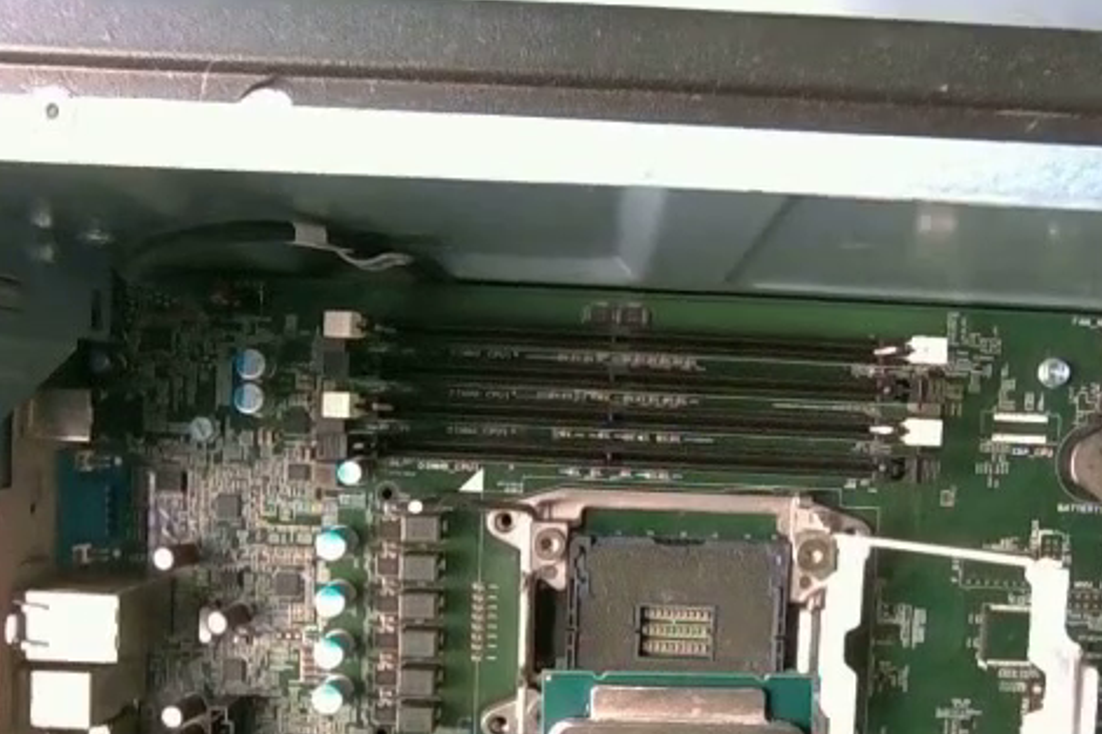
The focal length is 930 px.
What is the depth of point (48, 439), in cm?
23.3
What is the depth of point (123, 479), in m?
0.252
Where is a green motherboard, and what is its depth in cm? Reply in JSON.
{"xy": [230, 667], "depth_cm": 25.6}
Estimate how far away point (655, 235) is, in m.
0.186
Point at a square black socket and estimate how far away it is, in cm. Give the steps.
Location: (676, 631)
Opposite edges: (569, 602), (787, 607)
Span in pixels = sqrt((787 - 569)^2 + (607 - 602)^2) = 218 px
Actual span ≈ 5.9 cm
Depth = focal length * actual span / span in pixels = 930 * 5.9 / 218 = 25.2 cm
